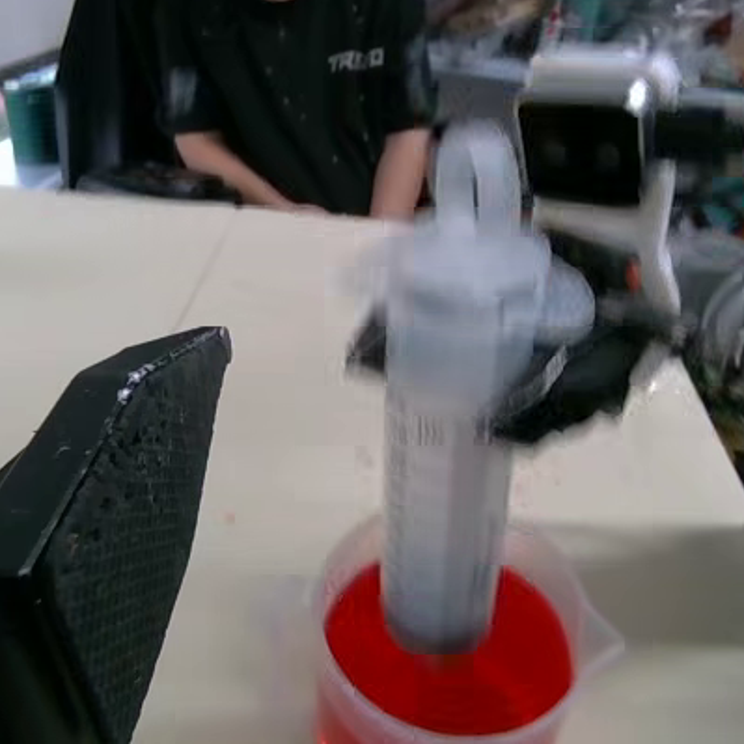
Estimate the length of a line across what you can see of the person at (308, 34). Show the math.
Physical span: about 38.9 cm
Edges: (155, 34), (420, 34)
Apparent span = 420 - 155 = 265 px
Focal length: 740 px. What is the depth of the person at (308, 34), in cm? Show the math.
Depth = focal length * physical span / apparent span = 740 * 38.9 / 265 = 108.6 cm
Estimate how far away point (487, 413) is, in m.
0.175
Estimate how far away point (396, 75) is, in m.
1.115
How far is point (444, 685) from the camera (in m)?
0.241
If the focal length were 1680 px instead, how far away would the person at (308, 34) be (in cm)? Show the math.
Depth = focal length * physical span / apparent span = 1680 * 38.9 / 265 = 246.6 cm
